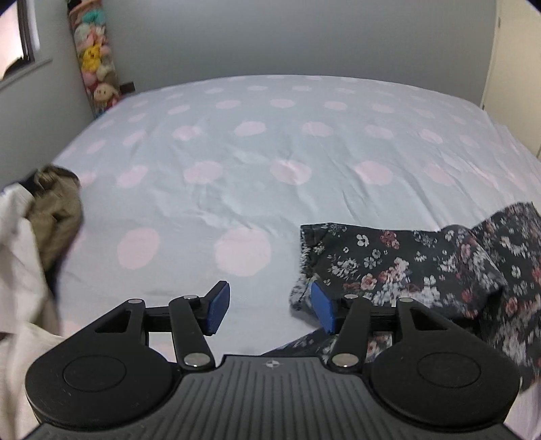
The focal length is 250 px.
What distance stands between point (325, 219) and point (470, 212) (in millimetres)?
271

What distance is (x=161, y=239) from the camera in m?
0.307

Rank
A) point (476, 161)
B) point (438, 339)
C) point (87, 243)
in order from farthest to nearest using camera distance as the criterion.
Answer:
point (476, 161)
point (87, 243)
point (438, 339)

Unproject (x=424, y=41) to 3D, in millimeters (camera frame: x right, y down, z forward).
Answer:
(1051, -1253, 1147)

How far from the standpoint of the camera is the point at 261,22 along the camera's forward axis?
1.228 meters

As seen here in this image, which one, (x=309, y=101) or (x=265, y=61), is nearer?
(x=309, y=101)

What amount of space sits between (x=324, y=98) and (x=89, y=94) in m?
1.861

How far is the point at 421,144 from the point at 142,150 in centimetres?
63.0

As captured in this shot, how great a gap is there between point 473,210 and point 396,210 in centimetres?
16.7

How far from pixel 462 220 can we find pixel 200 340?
1.364ft

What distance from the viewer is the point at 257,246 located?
0.298 metres

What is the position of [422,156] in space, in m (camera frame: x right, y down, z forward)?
(0.315, -0.140, 0.447)

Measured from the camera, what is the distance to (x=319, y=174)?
1.299 feet

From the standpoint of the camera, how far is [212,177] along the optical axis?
0.394 m

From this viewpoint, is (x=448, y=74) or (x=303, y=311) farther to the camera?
(x=448, y=74)

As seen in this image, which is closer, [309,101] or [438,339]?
[438,339]

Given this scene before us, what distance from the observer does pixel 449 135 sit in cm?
53.5

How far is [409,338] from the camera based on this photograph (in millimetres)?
62

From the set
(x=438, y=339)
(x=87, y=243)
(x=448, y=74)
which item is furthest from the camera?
(x=448, y=74)

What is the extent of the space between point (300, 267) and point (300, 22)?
1625mm

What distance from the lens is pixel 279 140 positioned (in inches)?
18.65

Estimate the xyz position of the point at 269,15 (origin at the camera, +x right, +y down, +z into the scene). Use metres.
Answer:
(-0.017, -1.319, 1.189)

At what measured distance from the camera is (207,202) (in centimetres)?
35.4
